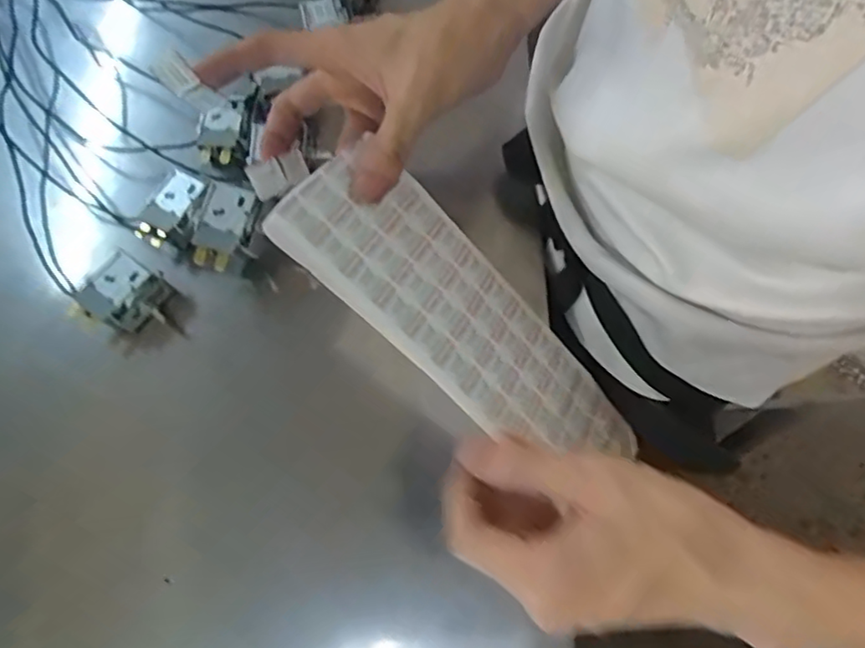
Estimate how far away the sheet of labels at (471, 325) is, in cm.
38.1
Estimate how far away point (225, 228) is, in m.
0.40
